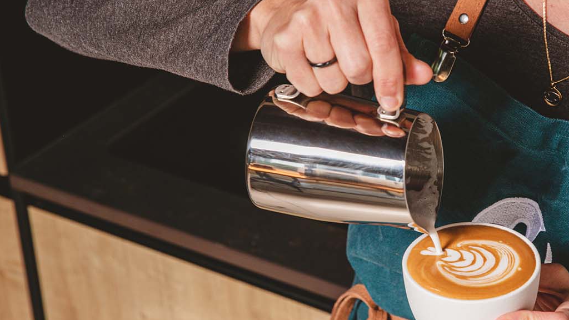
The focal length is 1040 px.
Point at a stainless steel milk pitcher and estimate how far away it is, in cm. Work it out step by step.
Pixel: (344, 160)
Opposite edges: (248, 143), (442, 180)
Span in the image = √((442 − 248)² + (180 − 143)²) = 197 px
True span ≈ 13.0 cm
Depth = focal length × true span / span in the image = 1040 × 13.0 / 197 = 68.6 cm
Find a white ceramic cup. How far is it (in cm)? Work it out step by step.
Pixel: (467, 311)
Opposite edges: (413, 313), (536, 295)
Span in the image = √((536 − 413)² + (313 − 295)²) = 124 px
True span ≈ 8.0 cm
Depth = focal length × true span / span in the image = 1040 × 8.0 / 124 = 67.1 cm
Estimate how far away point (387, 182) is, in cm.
66.1
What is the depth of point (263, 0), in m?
0.752
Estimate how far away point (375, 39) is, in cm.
65.2
